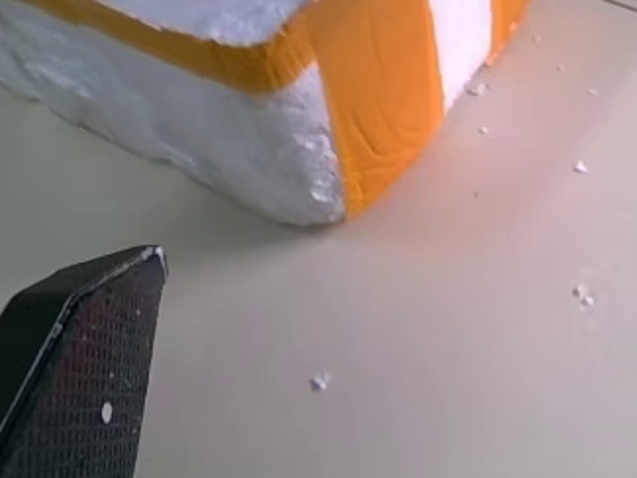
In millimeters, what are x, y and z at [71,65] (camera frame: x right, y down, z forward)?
(-82, -58, 254)

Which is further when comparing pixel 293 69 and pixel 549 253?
pixel 549 253

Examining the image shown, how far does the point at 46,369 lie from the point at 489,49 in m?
0.245

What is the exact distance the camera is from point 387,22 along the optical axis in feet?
0.689

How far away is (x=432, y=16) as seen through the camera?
0.232m

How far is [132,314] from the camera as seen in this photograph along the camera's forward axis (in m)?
0.091

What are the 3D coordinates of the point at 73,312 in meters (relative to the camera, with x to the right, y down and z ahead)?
(-0.024, 0.007, 0.075)

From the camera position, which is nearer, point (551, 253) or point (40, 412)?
point (40, 412)

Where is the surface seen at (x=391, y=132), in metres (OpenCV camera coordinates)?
(0.023, -0.034, 0.243)

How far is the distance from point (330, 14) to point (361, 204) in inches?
3.22

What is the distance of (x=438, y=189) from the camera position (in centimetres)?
26.2

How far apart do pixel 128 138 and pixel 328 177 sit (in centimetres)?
8.8

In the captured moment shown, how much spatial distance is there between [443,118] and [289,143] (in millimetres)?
89

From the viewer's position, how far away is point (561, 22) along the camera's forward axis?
0.960ft

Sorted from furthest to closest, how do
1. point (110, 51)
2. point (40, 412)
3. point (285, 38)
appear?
1. point (110, 51)
2. point (285, 38)
3. point (40, 412)

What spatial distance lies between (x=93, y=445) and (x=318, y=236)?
0.188m

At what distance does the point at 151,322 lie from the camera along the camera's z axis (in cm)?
9.8

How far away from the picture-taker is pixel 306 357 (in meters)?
0.237

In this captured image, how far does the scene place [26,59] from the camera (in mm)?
277

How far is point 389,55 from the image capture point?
21.9 centimetres

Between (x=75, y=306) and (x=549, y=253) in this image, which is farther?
(x=549, y=253)

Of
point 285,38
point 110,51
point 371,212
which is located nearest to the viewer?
point 285,38

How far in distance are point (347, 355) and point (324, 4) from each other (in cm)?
10.5
